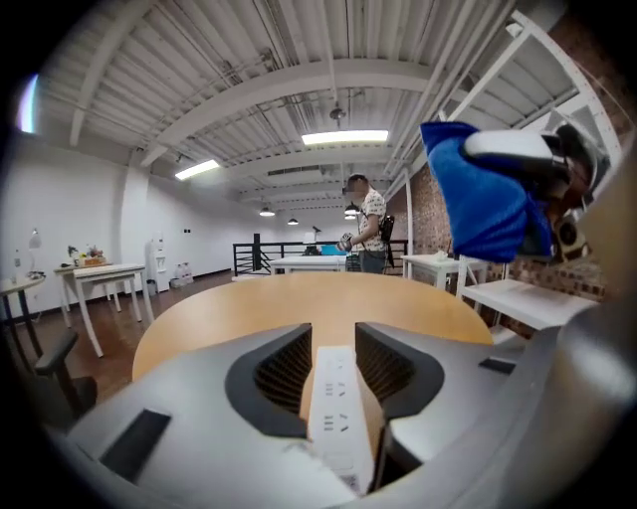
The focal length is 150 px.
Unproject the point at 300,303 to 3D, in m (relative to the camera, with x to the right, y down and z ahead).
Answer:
(-0.090, 0.180, 0.489)

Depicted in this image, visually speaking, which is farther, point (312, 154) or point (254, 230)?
point (254, 230)

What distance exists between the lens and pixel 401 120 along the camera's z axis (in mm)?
1769

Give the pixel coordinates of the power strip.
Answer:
(333, 408)

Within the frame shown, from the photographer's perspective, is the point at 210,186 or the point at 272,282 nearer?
the point at 272,282

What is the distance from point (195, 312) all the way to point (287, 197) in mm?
4543

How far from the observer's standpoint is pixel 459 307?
36.7 centimetres

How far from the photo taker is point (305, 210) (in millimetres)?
4599

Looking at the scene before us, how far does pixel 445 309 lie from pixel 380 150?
309.4cm

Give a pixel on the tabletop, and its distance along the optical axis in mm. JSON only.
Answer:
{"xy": [298, 297], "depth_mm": 541}

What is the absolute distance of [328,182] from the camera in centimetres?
392.7

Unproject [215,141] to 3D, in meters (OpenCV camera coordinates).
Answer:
(-2.026, -1.994, 2.004)

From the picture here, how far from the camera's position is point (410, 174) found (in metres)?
2.76

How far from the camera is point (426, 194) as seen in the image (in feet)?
7.55

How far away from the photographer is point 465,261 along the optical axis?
825 millimetres

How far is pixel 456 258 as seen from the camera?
113.0 centimetres

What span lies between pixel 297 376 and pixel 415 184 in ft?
11.28

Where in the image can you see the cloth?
[483,198]

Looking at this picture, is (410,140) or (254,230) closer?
(410,140)

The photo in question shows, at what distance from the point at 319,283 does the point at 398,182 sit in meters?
3.57
